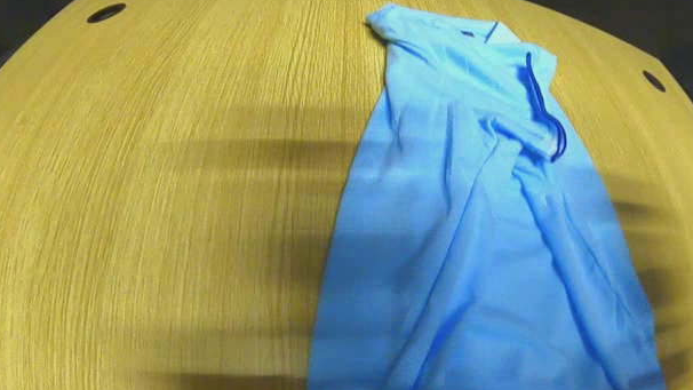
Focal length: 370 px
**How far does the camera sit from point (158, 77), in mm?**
305

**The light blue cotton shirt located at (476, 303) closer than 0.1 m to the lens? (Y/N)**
N

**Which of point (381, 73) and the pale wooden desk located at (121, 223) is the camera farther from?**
point (381, 73)

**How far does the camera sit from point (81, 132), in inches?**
10.4

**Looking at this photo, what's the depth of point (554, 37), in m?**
0.432

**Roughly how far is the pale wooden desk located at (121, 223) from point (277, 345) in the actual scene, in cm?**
14.4

